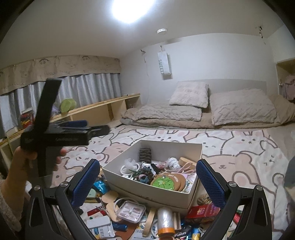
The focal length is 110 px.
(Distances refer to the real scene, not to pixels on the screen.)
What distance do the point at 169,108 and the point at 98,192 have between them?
0.929 metres

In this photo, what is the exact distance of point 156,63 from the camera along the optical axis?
1302 mm

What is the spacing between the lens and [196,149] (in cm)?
43.9

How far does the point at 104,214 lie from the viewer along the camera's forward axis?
0.260 meters

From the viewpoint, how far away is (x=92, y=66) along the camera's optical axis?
3.793 ft

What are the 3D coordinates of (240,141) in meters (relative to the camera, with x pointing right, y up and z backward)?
(0.568, -0.086, -0.531)

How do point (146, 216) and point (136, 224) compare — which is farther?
point (146, 216)

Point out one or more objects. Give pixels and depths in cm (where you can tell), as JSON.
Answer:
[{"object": "clear lidded case", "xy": [131, 211]}, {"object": "clear tape roll", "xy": [164, 214]}, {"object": "blue packet", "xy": [100, 185], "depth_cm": 38.2}, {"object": "low wooden shelf", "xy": [103, 109], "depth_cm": 135.4}, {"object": "red packet", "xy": [202, 212], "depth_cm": 20.4}, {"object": "white box", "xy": [162, 193], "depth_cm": 24.9}]

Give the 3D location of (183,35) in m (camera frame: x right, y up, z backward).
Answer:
(0.413, 1.074, -0.964)

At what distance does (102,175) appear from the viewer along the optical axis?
0.421 m

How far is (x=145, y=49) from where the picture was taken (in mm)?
1285

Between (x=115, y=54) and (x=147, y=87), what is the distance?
68.0cm

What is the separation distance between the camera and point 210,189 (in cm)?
7.7

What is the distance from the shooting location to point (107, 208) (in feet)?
0.934

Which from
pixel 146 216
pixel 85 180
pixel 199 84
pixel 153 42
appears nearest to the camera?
pixel 85 180

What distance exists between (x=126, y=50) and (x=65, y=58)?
32.66 inches

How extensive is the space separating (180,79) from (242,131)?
0.914 metres

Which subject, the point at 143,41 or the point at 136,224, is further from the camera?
the point at 143,41
